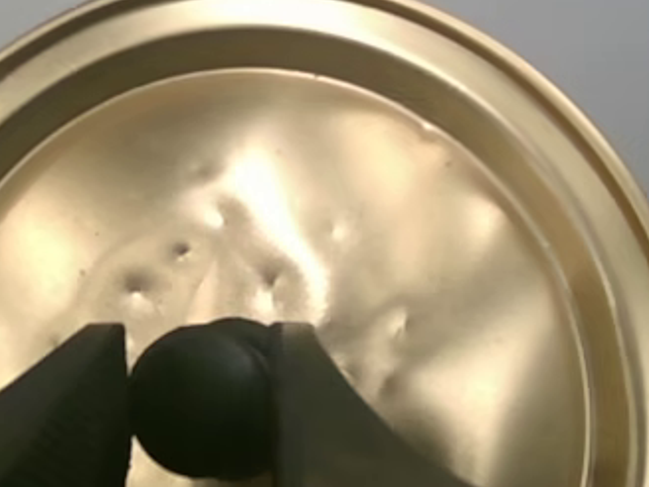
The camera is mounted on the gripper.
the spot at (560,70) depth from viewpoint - 35cm
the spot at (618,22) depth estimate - 35cm
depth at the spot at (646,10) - 35cm
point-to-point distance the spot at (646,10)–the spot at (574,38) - 4cm
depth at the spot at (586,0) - 35cm
